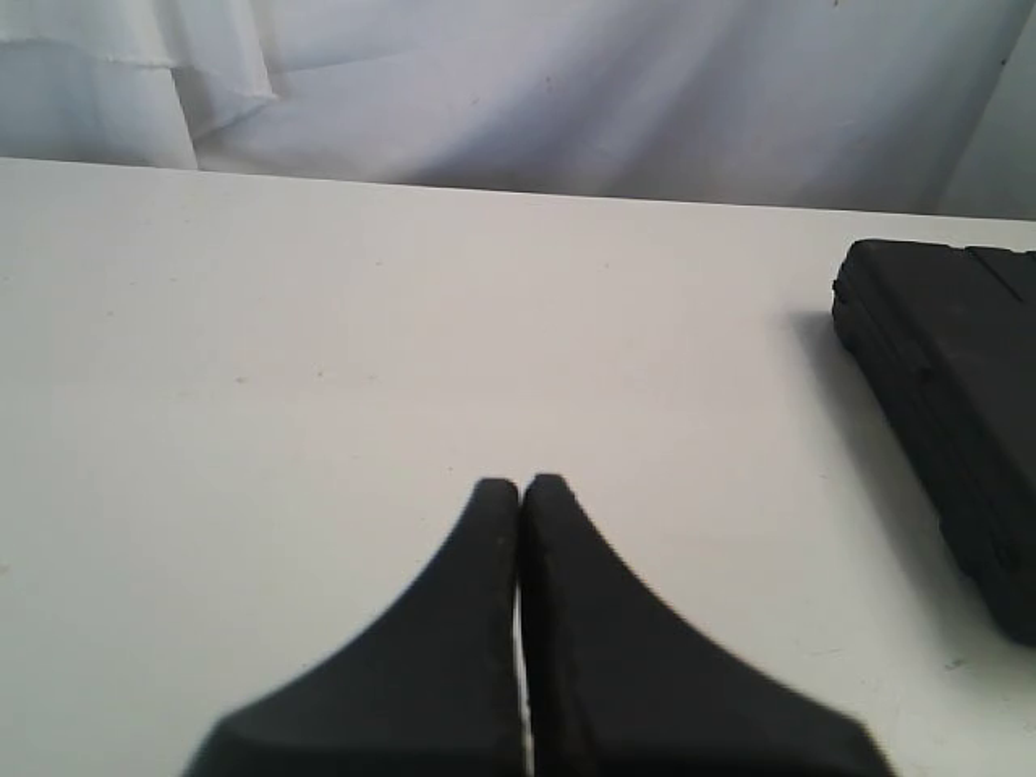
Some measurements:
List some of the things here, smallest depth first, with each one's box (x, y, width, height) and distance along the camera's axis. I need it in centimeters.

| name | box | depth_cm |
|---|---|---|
| black plastic case | [832, 240, 204, 404] | 40.5 |
| white curtain | [0, 0, 1036, 217] | 83.8 |

